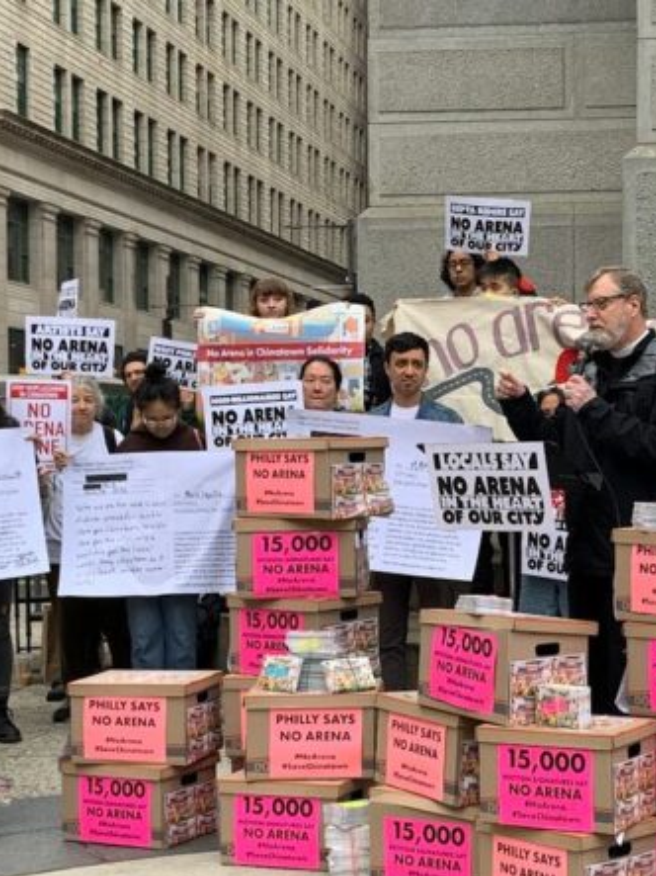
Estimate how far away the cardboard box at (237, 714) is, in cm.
644.5
